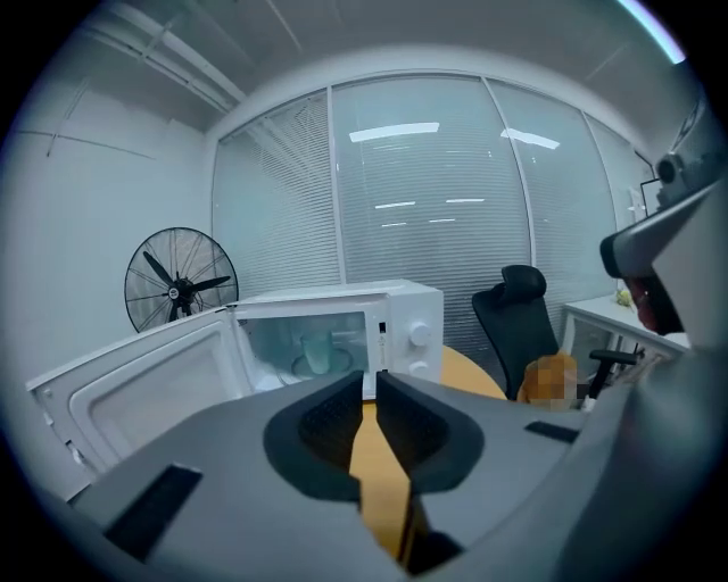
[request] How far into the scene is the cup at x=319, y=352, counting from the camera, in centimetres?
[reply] About 39.2 centimetres.
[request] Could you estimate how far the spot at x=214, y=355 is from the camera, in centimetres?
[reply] Its depth is about 24.9 centimetres.
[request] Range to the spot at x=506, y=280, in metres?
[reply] Close to 0.593 metres.
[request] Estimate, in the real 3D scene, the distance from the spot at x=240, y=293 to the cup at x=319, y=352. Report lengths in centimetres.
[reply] Estimated: 106.9 centimetres.
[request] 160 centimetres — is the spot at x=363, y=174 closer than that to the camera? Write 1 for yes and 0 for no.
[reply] 1
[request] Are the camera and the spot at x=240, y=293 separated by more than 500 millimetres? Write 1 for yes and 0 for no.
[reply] 1
